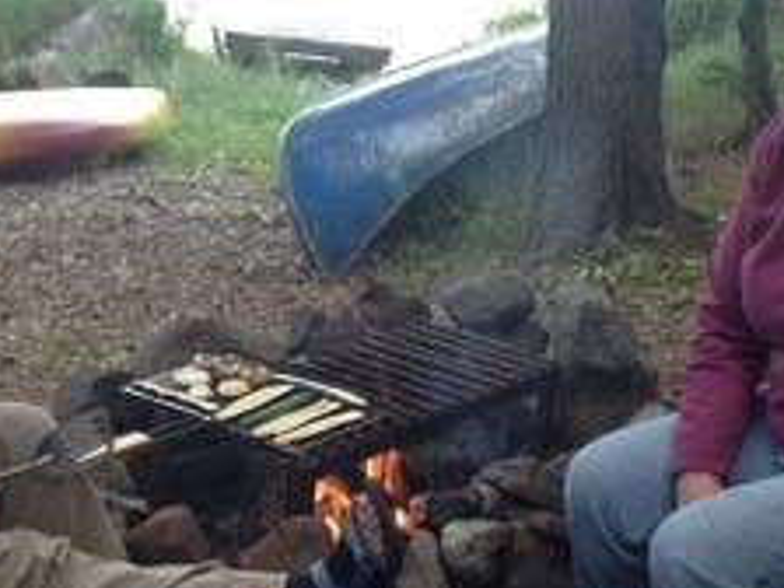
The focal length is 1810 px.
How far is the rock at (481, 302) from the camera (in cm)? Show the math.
Opposite edges: (436, 303), (538, 303)
True span ≈ 27.1 cm
Apparent span = 538 − 436 = 102 px
Depth = focal length × true span / apparent span = 1810 × 27.1 / 102 = 480.9 cm
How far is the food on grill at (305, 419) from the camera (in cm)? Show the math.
Opposite edges: (250, 434), (365, 413)
True span ≈ 25.7 cm
Apparent span = √((365 − 250)² + (434 − 413)²) = 117 px
Depth = focal length × true span / apparent span = 1810 × 25.7 / 117 = 397.6 cm
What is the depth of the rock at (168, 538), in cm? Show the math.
Opposite edges: (124, 541), (210, 541)
True span ≈ 18.2 cm
Apparent span = 210 − 124 = 86 px
Depth = focal length × true span / apparent span = 1810 × 18.2 / 86 = 383.0 cm
